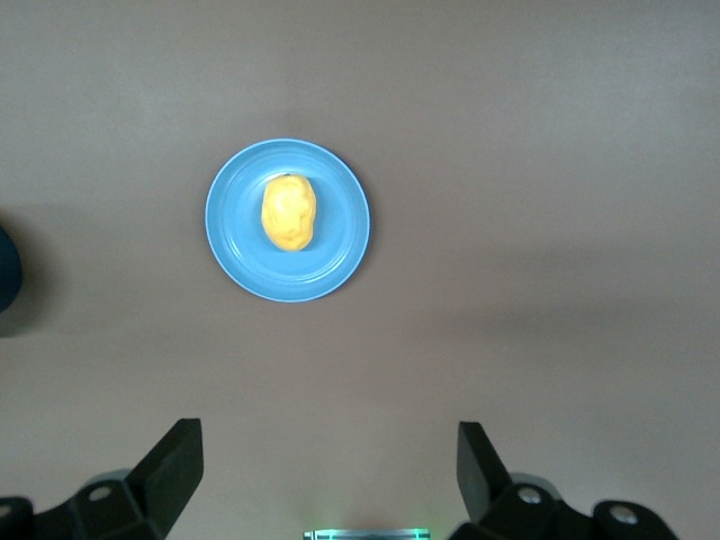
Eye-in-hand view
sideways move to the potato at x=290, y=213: Left by 7 cm
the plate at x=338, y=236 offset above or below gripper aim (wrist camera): Up by 6 cm
